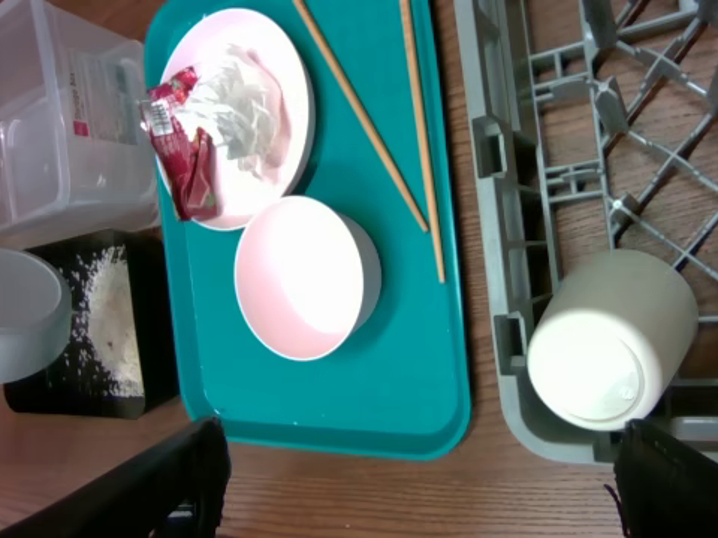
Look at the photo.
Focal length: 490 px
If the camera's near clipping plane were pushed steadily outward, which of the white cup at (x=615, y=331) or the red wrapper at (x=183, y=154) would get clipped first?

the white cup

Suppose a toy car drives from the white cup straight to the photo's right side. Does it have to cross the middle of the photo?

no

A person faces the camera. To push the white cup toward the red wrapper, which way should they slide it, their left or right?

right

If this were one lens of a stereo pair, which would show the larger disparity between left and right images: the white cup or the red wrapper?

the white cup

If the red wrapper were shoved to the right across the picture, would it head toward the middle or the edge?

the middle

